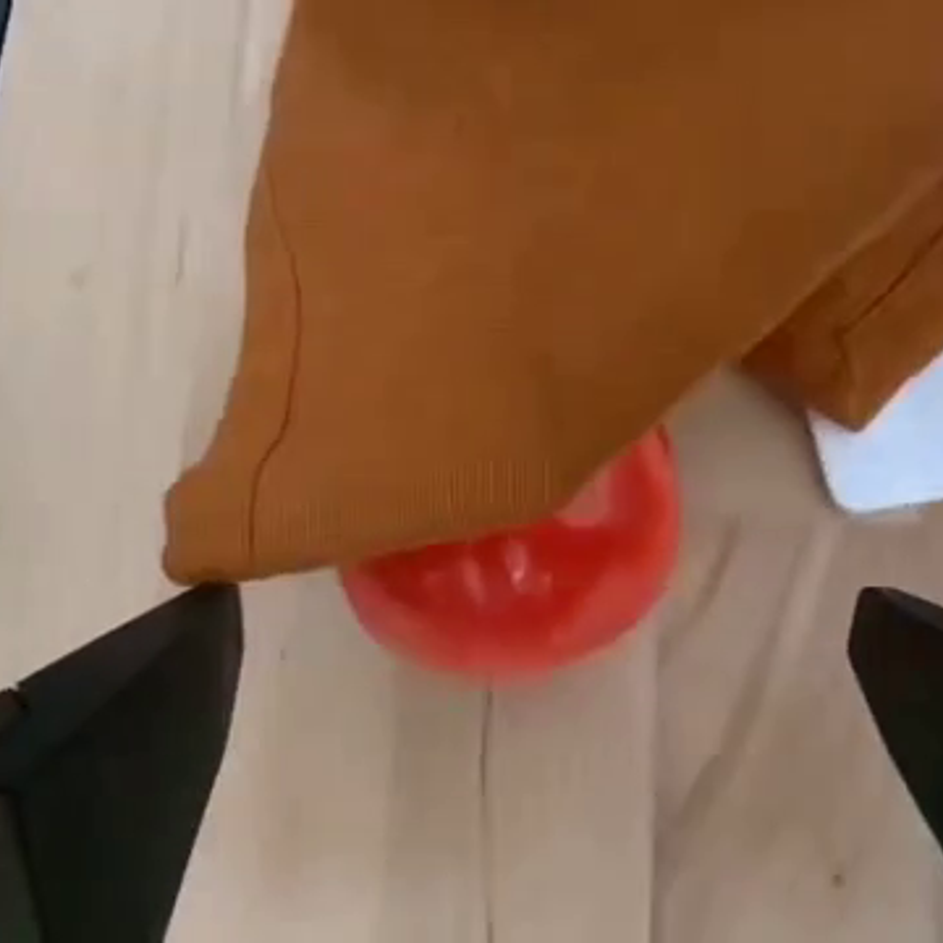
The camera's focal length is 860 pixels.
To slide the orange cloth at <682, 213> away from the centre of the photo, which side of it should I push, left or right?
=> left
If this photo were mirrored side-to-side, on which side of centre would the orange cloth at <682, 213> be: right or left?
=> left
